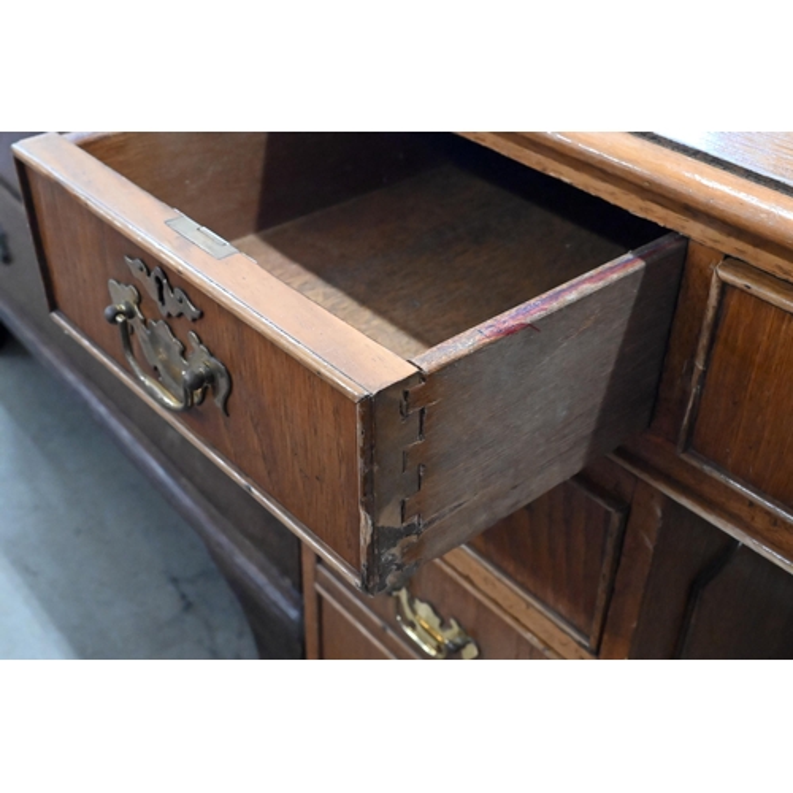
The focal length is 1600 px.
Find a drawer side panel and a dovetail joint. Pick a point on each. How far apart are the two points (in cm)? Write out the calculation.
Drawer side panel: pixel (535, 403), depth: about 87.2 cm
Dovetail joint: pixel (411, 454), depth: about 82.4 cm
Offset across the image: about 7.3 cm
Depth offset = 87.2 - 82.4 = 4.8 cm
Total distance = sqrt(offset across the image^2 + depth offset^2) = sqrt(7.3^2 + 4.8^2) = 8.7 cm
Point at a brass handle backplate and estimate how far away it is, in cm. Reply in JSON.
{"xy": [165, 351], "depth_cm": 95.3}
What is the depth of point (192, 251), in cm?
88.5
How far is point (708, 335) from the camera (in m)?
0.906
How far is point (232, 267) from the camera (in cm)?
87.1
